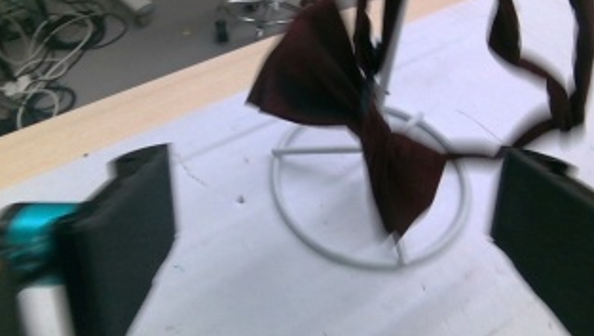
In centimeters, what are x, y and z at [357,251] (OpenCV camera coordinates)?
(3.8, 5.2, 26.1)

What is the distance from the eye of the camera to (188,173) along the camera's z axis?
0.962 ft

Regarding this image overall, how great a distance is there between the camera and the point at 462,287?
0.25 metres

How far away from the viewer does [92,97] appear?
124.3 cm

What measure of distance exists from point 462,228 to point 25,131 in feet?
1.13

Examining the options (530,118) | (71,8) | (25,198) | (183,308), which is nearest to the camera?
(183,308)

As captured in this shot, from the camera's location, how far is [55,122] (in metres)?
0.34

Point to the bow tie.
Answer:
(346, 111)

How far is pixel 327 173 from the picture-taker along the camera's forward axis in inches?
11.66

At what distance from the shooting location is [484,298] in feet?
0.81

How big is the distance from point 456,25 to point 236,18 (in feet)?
3.97

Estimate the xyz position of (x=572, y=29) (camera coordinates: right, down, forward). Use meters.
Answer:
(0.271, -0.137, 0.400)

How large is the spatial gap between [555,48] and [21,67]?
1460 mm

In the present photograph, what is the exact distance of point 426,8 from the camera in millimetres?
435

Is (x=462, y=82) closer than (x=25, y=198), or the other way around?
(x=25, y=198)

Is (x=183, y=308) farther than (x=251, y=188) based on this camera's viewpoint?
No

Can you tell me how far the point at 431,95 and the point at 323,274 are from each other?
7.15 inches

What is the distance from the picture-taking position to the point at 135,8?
1401 mm
